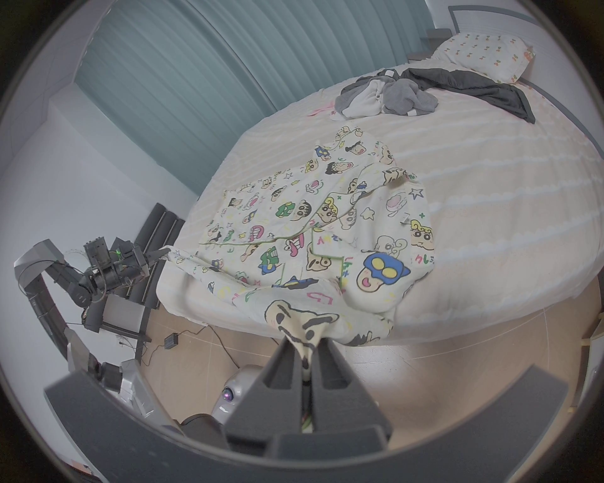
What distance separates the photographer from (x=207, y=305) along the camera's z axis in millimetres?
341

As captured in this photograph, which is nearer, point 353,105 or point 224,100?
point 353,105

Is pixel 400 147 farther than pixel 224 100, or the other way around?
pixel 224 100

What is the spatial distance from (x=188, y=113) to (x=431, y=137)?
6.703ft

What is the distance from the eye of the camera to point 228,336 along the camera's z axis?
78.7 centimetres

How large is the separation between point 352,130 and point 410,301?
41.2 centimetres

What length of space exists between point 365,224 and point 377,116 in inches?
16.26

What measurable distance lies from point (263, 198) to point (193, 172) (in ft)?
6.965

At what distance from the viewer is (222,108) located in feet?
3.963

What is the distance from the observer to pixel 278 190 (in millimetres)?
421

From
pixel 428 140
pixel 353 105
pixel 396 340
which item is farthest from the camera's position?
pixel 353 105

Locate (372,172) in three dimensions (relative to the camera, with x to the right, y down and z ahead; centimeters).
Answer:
(12.4, -12.1, 25.7)

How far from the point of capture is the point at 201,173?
1.871 m

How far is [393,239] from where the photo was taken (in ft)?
0.671

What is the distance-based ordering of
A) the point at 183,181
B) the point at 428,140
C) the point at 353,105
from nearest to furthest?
the point at 428,140
the point at 353,105
the point at 183,181

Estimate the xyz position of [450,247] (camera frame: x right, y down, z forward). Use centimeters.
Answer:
(18.8, 0.7, 16.1)

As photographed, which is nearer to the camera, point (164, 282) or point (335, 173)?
point (335, 173)

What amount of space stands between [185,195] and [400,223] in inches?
102.46

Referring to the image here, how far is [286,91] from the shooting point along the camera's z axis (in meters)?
1.104

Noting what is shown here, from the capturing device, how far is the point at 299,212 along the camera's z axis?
307mm

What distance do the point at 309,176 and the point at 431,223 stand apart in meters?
0.282

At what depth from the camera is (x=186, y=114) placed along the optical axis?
3.890 ft

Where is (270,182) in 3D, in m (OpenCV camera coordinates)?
(-0.093, -0.176, 0.460)
